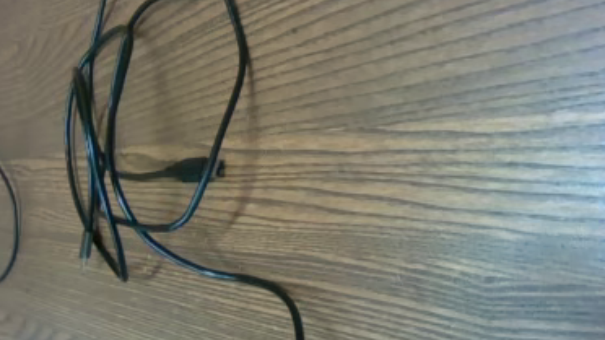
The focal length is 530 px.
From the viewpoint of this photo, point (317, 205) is 30.2 centimetres away.
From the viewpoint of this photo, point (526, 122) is 23.7 centimetres away.
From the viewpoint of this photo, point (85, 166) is 45.5 centimetres away.
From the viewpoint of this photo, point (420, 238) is 26.3 centimetres away.
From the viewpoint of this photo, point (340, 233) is 29.1 centimetres away.
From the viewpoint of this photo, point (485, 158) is 24.7 centimetres away.
